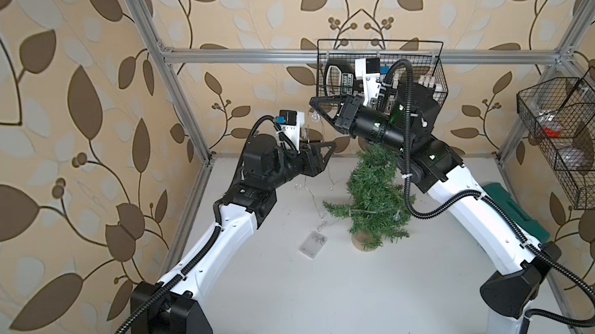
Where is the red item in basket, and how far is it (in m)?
(552, 133), 0.836 m
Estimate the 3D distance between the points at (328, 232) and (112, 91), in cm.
70.1
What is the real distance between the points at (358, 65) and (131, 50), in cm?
69.8
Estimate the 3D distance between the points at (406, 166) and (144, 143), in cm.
79.2
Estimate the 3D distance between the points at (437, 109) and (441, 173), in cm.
10.1
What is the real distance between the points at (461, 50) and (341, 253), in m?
0.708
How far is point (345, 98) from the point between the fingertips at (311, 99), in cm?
7.4
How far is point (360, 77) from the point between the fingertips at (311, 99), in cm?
10.3
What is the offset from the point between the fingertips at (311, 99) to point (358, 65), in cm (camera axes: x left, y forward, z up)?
-9.0, -3.3, 5.4
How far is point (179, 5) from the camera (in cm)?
85.1
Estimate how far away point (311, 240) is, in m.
0.990
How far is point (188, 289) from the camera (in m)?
0.434
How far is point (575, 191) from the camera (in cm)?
65.0
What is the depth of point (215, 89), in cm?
105.0
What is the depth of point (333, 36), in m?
0.910
